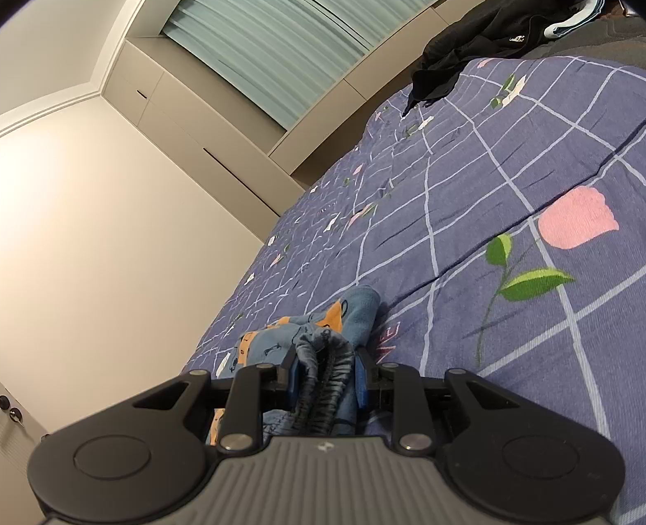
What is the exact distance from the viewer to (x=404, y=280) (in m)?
0.192

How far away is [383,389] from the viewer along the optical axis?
90 millimetres

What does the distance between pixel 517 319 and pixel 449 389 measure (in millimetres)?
42

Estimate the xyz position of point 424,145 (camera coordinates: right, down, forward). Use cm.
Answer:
(13.5, -15.8, 37.3)

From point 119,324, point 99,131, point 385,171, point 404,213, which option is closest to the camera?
point 404,213

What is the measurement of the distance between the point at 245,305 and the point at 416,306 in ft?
1.628

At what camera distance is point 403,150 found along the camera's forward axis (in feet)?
1.432

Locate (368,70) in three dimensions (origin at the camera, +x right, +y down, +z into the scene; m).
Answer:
(0.244, -1.066, 1.430)

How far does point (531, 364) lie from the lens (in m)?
0.076

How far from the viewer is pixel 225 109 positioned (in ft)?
6.043

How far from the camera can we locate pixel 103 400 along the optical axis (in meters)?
1.022

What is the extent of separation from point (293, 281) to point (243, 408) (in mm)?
397

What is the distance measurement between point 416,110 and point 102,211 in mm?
1737

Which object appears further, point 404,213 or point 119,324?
point 119,324

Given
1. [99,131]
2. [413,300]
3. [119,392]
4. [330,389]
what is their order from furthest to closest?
[99,131], [119,392], [413,300], [330,389]

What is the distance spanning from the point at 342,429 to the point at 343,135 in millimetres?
1884

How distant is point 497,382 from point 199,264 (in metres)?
1.893

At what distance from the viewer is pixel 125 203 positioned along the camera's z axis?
1599 mm

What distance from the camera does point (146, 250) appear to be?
156.7 cm

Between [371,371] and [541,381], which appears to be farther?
[371,371]

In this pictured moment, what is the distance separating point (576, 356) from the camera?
0.063m

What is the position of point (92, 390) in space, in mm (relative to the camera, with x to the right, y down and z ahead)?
(-1060, 564, 1006)

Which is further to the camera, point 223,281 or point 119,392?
point 223,281
